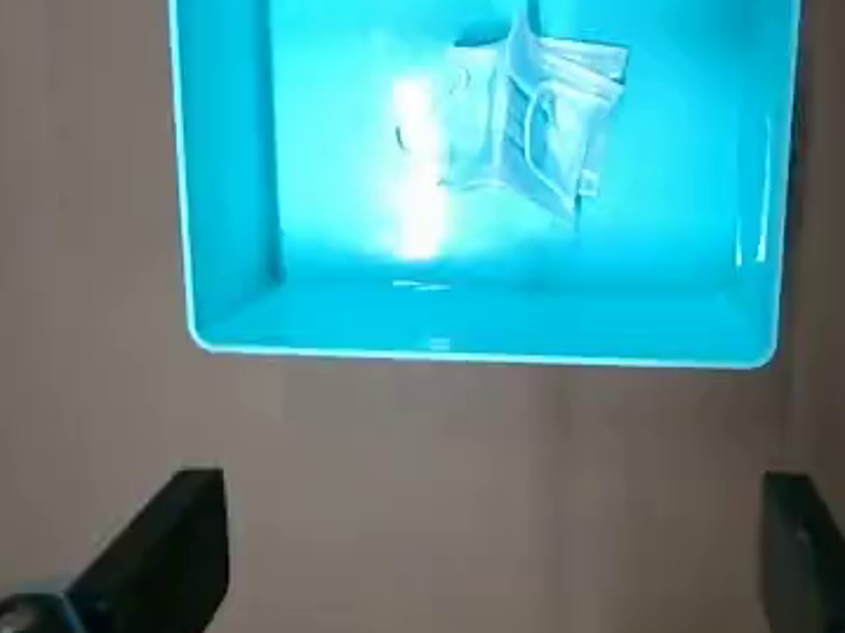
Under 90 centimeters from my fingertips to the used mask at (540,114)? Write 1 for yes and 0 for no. 1
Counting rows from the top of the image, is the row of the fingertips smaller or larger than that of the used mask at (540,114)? larger
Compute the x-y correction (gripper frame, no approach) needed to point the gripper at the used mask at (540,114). left by 0.4 centimeters and up by 4.6 centimeters
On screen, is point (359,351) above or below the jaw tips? above
